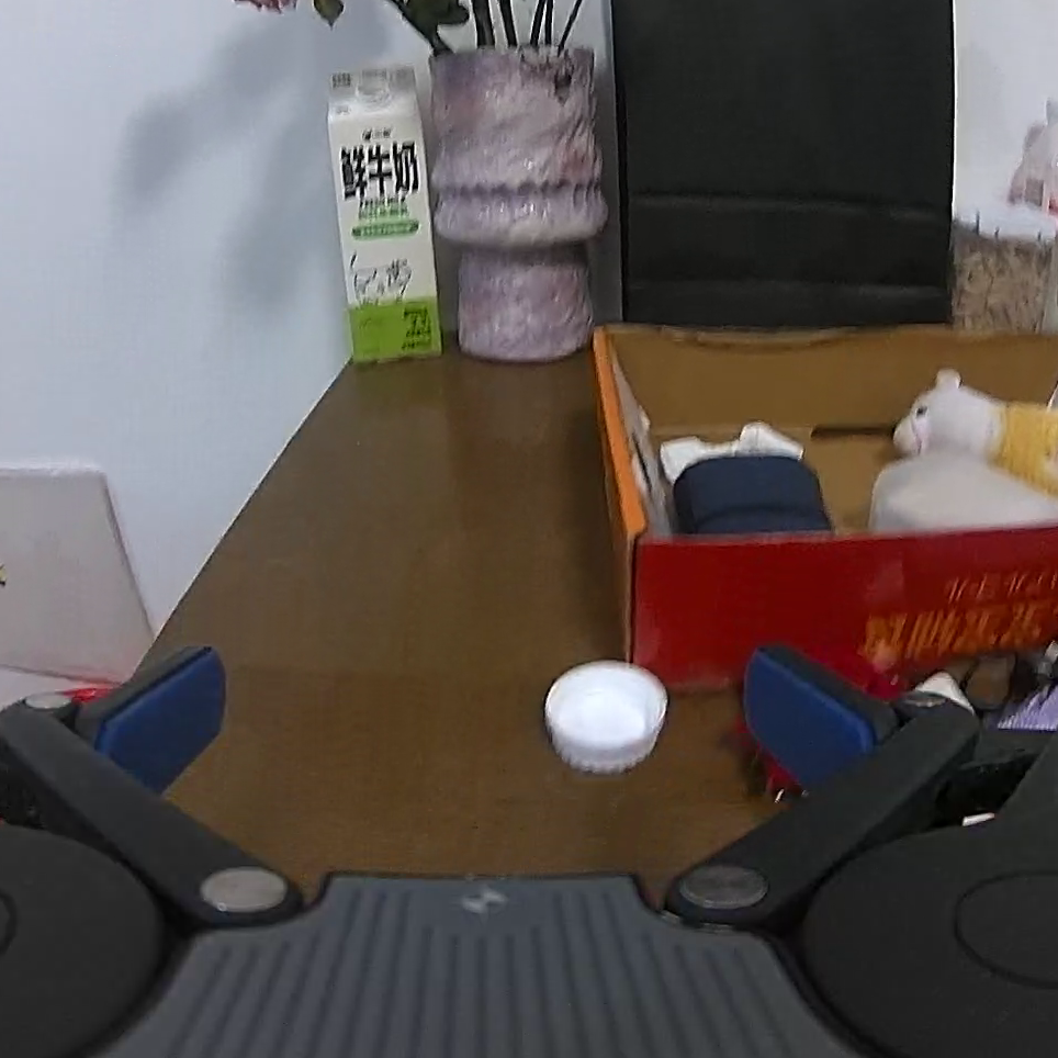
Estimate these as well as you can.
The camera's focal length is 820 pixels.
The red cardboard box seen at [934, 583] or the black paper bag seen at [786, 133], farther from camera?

black paper bag

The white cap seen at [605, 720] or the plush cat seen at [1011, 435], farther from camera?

plush cat

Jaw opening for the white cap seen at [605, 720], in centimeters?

4.2

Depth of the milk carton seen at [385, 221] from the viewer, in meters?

0.616

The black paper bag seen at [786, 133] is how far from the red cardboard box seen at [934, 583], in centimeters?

39.7

